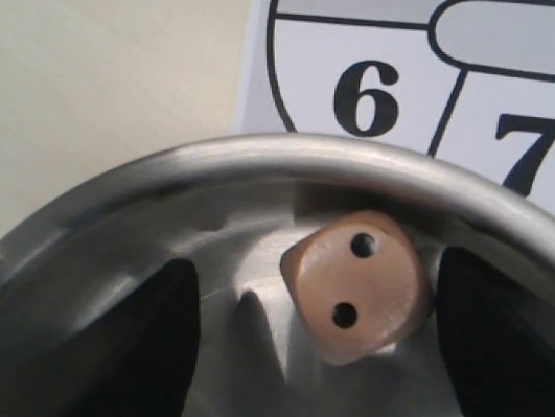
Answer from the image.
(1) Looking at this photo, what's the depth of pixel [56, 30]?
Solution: ~166 mm
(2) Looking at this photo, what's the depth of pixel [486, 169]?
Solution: ~145 mm
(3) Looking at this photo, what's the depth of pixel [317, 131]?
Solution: ~152 mm
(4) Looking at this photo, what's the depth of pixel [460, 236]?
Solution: ~117 mm
